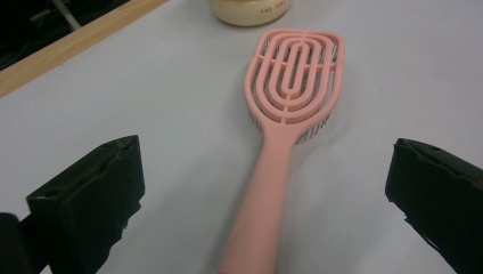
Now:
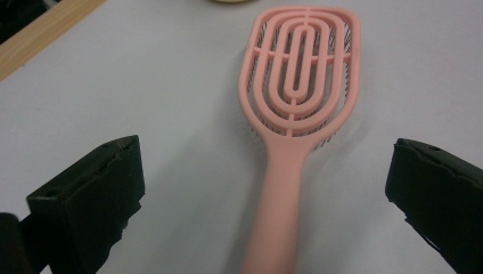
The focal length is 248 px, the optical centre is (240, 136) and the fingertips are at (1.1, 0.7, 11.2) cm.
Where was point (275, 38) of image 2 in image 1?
[276, 50]
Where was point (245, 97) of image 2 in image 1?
[249, 92]
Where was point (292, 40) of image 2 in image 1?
[290, 52]
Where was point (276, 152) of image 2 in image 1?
[271, 136]
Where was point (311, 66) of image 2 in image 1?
[304, 72]
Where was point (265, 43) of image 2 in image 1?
[268, 54]
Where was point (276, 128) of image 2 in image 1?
[272, 117]
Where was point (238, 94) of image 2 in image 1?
[243, 90]
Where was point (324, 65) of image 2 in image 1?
[314, 71]
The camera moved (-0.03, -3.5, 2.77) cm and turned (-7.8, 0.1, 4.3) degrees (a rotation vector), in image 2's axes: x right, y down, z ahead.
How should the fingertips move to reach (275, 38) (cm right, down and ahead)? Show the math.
Same point in image 1: (276, 50)
Lens distortion: small
Without the rotation = (276, 50) rotated by (7.8, -0.1, -4.3) degrees = (269, 7)
Disparity in y = 7 − 38 = -31 px
Pixels from centre = 7 − 136 = -129 px
Depth = (focal length × move down − pixels from centre × move ahead) ÷ disparity = (248 × (-3.5) − (-129) × 2.77) ÷ (-31) = (-868 − (-357.33)) ÷ (-31) = -510.67 ÷ (-31) = 16.5 cm
Right of the camera = (x − centre x) × depth ÷ focal length = (275 − 240) × 16.5 ÷ 248 = 2.3 cm
Down from the camera = (y − centre y) × depth ÷ focal length = (38 − 136) × 16.5 ÷ 248 = -6.5 cm
From the fingertips = (right, down, depth) − fingertips = (2.3, -6.5, 16.5) − (1.1, 0.7, 11.2) = (1.2, -7.2, 5.3) cm
Between the fingers? no
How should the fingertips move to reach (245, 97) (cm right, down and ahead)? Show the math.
Same point in image 1: (249, 92)
Lens distortion: small
Without the rotation = (249, 92) rotated by (7.8, -0.1, -4.3) degrees = (244, 56)
Disparity in y = 56 − 97 = -41 px
Pixels from centre = 56 − 136 = -80 px
Depth = (focal length × move down − pixels from centre × move ahead) ÷ disparity = (248 × (-3.5) − (-80) × 2.77) ÷ (-41) = (-868 − (-221.6)) ÷ (-41) = -646.4 ÷ (-41) = 15.8 cm
Right of the camera = (x − centre x) × depth ÷ focal length = (245 − 240) × 15.8 ÷ 248 = 0.3 cm
Down from the camera = (y − centre y) × depth ÷ focal length = (97 − 136) × 15.8 ÷ 248 = -2.5 cm
From the fingertips = (right, down, depth) − fingertips = (0.3, -2.5, 15.8) − (1.1, 0.7, 11.2) = (-0.8, -3.2, 4.6) cm
Between the fingers? no
